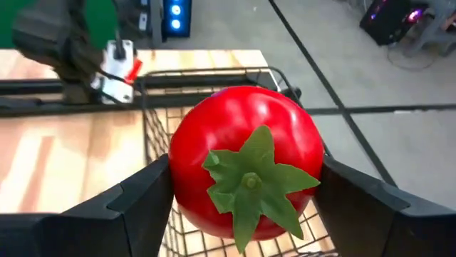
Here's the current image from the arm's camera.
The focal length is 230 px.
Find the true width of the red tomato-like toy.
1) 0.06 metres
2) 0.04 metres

1) 0.06 metres

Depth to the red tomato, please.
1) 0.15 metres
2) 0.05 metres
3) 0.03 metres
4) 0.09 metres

4) 0.09 metres

